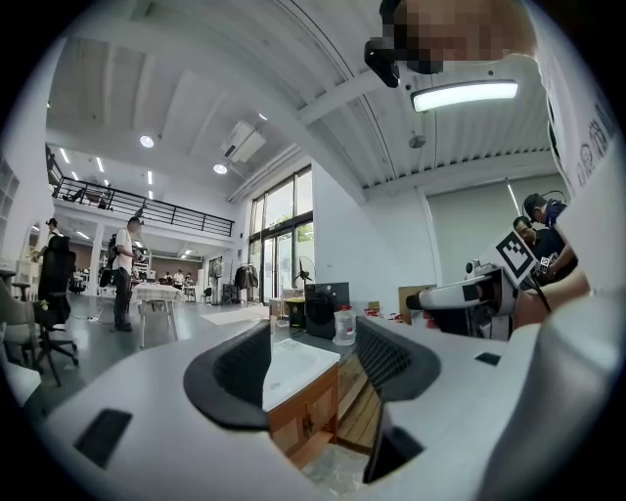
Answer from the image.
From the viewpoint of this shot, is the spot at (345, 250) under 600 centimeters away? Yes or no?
Yes
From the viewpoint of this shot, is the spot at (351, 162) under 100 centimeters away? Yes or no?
No
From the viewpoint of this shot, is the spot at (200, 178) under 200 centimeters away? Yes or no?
No
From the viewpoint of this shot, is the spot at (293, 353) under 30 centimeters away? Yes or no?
No
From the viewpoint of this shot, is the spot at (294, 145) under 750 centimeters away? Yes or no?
Yes
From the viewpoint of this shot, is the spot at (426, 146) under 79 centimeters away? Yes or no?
No
